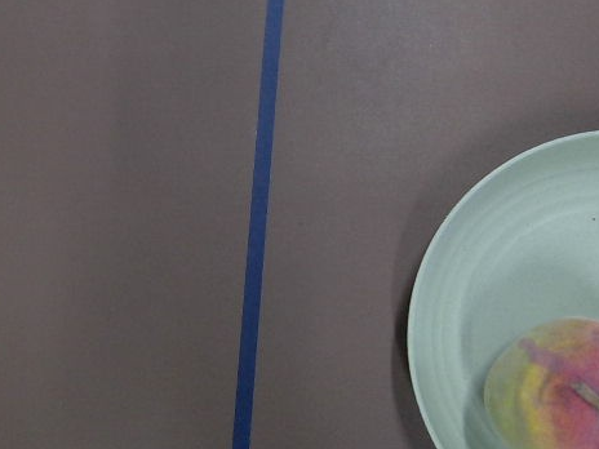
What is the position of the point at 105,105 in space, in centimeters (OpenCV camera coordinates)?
(-11.9, -7.3, 36.1)

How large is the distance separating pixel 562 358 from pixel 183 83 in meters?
0.255

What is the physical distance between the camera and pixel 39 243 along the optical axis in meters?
0.353

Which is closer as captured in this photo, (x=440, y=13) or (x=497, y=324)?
(x=497, y=324)

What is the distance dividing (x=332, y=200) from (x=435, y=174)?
0.062m

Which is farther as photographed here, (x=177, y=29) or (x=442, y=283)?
(x=177, y=29)

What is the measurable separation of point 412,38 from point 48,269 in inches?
10.16

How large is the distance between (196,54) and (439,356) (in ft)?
0.747

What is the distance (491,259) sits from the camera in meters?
0.338

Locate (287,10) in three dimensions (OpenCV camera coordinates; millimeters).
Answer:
(-8, -130, 365)

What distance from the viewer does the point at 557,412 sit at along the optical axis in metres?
0.266

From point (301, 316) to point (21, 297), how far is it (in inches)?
6.63

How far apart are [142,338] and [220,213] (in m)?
0.087

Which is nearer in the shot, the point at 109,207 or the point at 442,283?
the point at 442,283

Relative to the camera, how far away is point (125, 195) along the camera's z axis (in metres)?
0.355

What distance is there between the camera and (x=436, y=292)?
32.9 centimetres

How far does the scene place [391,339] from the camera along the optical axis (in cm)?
34.3

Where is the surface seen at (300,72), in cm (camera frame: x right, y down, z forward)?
(0.0, -9.1, 36.1)

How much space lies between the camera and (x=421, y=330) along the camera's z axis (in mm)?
323

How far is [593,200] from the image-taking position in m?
0.340

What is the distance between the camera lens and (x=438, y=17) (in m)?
0.362
